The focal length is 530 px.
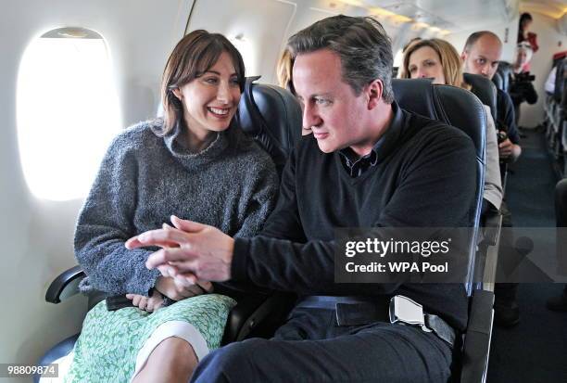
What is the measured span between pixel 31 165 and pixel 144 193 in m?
0.59

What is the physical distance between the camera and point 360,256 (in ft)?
4.89

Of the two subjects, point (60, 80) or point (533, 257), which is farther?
point (533, 257)

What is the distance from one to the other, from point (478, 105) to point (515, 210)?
4245 millimetres

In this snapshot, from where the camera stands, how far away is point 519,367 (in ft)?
9.14

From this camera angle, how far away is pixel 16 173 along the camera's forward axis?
218 cm

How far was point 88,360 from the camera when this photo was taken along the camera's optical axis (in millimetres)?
1865

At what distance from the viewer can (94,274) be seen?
79.4 inches

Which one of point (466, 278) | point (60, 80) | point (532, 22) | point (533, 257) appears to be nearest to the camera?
point (466, 278)

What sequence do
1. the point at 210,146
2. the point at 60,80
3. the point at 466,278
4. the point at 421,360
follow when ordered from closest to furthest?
the point at 421,360 → the point at 466,278 → the point at 210,146 → the point at 60,80

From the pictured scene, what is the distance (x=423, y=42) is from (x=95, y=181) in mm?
2127

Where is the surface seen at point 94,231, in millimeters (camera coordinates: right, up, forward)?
(-735, -155, 2068)

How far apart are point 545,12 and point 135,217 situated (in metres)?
10.4

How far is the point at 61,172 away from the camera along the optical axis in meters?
2.63

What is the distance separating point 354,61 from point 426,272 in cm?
65

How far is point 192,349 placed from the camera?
157 centimetres

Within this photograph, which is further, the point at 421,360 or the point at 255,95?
the point at 255,95

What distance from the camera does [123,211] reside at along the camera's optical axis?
6.89 feet

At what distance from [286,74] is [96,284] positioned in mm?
1472

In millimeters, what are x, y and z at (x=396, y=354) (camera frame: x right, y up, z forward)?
(297, -427, 1396)

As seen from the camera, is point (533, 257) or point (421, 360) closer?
point (421, 360)

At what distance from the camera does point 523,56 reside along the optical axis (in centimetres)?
880

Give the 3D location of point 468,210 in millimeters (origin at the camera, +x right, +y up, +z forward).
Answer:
(544, -57, 1568)
